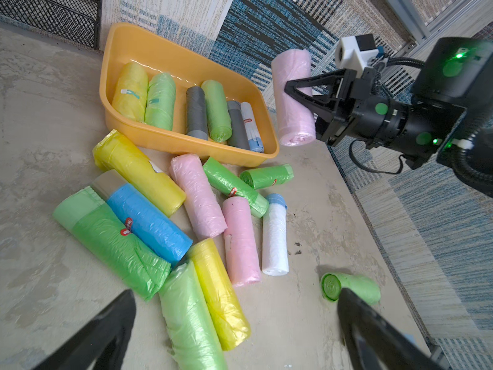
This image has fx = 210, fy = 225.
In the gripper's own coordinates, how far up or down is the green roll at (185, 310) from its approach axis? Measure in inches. 5.7 down
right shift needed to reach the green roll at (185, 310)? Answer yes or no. No.
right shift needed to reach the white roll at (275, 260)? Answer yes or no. Yes.
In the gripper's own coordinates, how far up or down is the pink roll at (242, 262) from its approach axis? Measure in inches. 6.2 down
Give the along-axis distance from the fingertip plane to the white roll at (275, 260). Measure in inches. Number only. 7.7
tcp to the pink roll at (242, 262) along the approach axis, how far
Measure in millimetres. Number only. 162
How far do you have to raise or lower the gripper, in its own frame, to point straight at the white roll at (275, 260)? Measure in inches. 7.3 down
